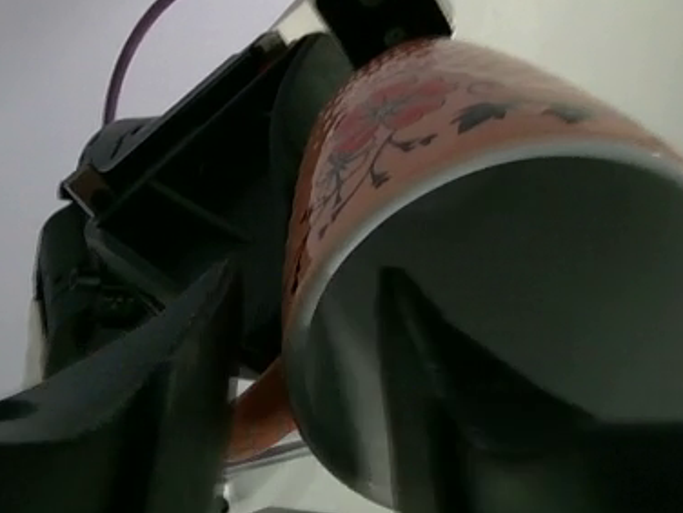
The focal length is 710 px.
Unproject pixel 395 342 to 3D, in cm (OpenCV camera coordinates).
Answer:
(0.9, 1.4, 11.7)

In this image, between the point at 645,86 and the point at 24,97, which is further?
the point at 645,86

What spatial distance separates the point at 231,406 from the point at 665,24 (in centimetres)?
115.2

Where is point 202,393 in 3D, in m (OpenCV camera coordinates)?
(-0.022, 0.021, 0.113)

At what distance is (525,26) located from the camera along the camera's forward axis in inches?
38.13

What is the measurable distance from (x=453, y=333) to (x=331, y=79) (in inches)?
6.06

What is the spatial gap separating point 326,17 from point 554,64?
0.839 meters

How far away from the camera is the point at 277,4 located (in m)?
0.740

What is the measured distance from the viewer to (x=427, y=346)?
0.099m

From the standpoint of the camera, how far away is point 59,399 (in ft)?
0.262

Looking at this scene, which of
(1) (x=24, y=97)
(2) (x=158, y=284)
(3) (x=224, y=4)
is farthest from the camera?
(3) (x=224, y=4)

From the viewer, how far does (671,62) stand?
3.684ft

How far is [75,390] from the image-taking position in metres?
0.083

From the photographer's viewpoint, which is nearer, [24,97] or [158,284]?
[158,284]

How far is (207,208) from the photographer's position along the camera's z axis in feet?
0.715

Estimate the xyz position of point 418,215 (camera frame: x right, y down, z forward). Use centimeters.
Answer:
(2.1, -1.1, 19.3)

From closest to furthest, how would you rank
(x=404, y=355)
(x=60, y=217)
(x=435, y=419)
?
1. (x=435, y=419)
2. (x=404, y=355)
3. (x=60, y=217)

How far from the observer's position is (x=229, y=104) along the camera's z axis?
0.757ft

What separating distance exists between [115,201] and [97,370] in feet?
0.457

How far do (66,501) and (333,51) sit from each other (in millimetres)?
209

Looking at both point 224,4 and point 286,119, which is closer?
point 286,119

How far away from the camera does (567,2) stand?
985mm

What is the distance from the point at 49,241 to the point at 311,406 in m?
0.270
